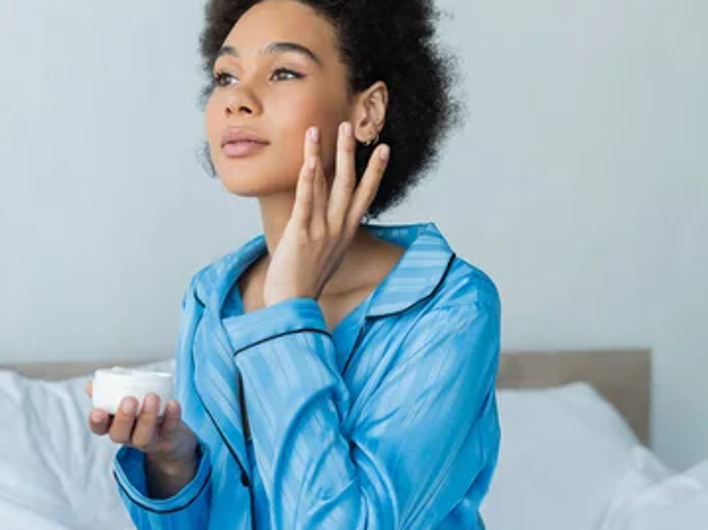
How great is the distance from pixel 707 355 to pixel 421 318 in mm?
1714

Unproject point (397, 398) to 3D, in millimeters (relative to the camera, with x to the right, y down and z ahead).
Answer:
(35, 108, 1029)

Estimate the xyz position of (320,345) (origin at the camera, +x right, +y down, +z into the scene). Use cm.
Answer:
(-3, 7, 103)

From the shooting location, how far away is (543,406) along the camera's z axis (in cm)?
214

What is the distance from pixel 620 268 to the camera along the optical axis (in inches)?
99.1

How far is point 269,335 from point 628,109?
165cm

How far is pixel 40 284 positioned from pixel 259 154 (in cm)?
88

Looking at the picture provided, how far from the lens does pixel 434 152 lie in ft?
4.22

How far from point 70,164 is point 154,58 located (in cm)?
22

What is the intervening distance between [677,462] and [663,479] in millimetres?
546

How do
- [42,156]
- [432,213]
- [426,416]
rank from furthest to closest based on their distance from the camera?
1. [432,213]
2. [42,156]
3. [426,416]

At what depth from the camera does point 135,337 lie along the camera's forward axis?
6.47 ft

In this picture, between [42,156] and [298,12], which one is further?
[42,156]

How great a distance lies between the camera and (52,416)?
67.7 inches

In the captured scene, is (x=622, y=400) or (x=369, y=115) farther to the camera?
(x=622, y=400)

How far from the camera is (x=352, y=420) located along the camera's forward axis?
41.4 inches

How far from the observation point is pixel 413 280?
1.11 meters

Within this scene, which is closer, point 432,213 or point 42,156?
point 42,156

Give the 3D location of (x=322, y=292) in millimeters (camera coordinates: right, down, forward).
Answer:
(-30, 26, 1196)

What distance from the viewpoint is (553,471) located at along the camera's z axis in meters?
2.04

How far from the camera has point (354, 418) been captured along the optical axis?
1.05m

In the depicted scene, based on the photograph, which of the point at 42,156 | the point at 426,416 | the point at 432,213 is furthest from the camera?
the point at 432,213

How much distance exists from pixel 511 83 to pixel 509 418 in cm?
65
